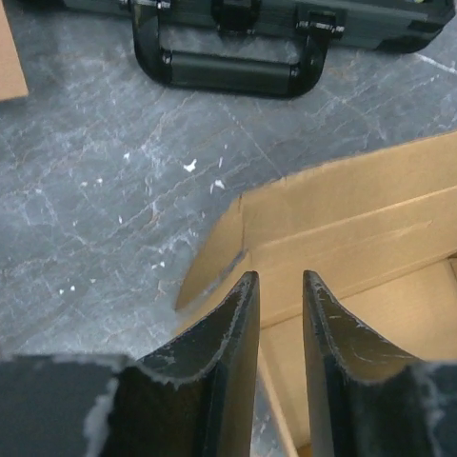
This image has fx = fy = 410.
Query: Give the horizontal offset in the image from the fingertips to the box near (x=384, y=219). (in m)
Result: Just about 0.050 metres right.
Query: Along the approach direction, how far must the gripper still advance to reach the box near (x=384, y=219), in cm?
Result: 4.9 centimetres or so.
